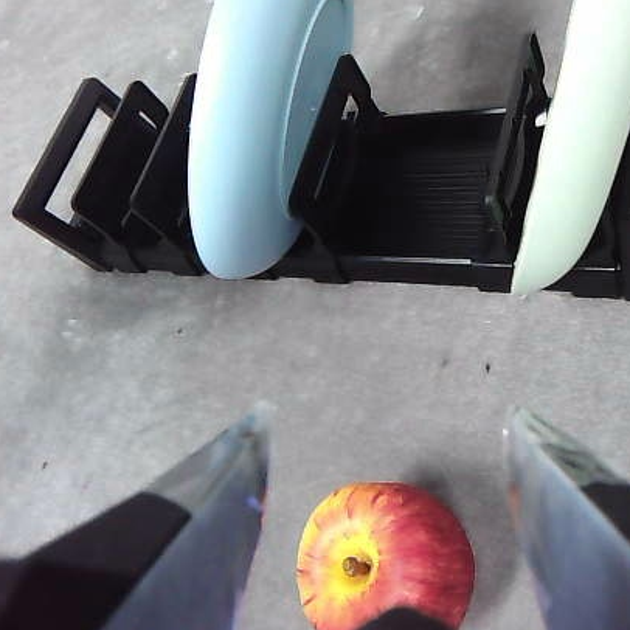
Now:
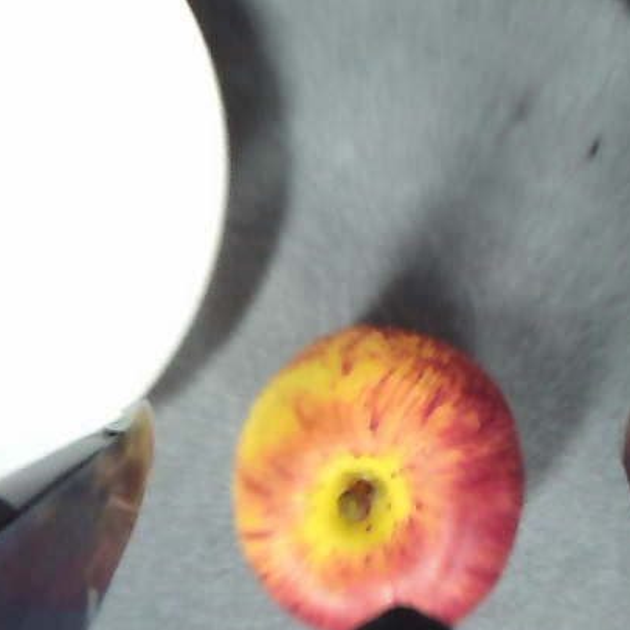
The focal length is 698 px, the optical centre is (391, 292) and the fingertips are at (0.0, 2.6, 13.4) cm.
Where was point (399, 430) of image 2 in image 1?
[362, 514]
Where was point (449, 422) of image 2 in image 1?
[385, 502]
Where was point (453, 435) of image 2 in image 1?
[388, 508]
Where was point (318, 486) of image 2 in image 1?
[333, 562]
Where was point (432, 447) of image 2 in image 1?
[378, 517]
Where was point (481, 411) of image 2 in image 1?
[404, 496]
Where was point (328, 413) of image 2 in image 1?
[328, 517]
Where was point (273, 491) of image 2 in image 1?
[311, 570]
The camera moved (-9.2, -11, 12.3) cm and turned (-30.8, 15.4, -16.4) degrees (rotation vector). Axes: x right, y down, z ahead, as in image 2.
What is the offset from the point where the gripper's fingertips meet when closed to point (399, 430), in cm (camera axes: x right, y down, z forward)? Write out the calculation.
Same point in image 1: (362, 514)
Lens distortion: small
Without the rotation = (362, 514) rotated by (30.8, -15.4, 16.4) degrees = (158, 86)
Disparity in y = 86 - 430 = -344 px
Pixels from centre = 86 - 292 = -206 px
Depth = (focal length × move down - pixels from centre × move ahead) / disparity = (698 × (-11) - (-206) × 12.3) / (-344) = (-7678 - (-2533.8)) / (-344) = -5144.2 / (-344) = 15.0 cm
Right of the camera = (x - centre x) × depth / focal length = (399 - 391) × 15.0 / 698 = 0.2 cm
Down from the camera = (y - centre y) × depth / focal length = (430 - 292) × 15.0 / 698 = 3.0 cm
Offset = (right, down, depth) - fingertips = (0.2, 3.0, 15.0) - (0.0, 2.6, 13.4) = (0.2, 0.4, 1.6) cm
Between the fingers? maybe
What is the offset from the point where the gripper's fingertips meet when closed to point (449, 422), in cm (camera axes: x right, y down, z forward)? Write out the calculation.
Same point in image 1: (385, 502)
Lens distortion: small
Without the rotation = (385, 502) rotated by (30.8, -15.4, 16.4) degrees = (185, 81)
Disparity in y = 81 - 422 = -341 px
Pixels from centre = 81 - 292 = -211 px
Depth = (focal length × move down - pixels from centre × move ahead) / disparity = (698 × (-11) - (-211) × 12.3) / (-341) = (-7678 - (-2595.3)) / (-341) = -5082.7 / (-341) = 14.9 cm
Right of the camera = (x - centre x) × depth / focal length = (449 - 391) × 14.9 / 698 = 1.2 cm
Down from the camera = (y - centre y) × depth / focal length = (422 - 292) × 14.9 / 698 = 2.8 cm
Offset = (right, down, depth) - fingertips = (1.2, 2.8, 14.9) - (0.0, 2.6, 13.4) = (1.2, 0.2, 1.5) cm
Between the fingers? maybe
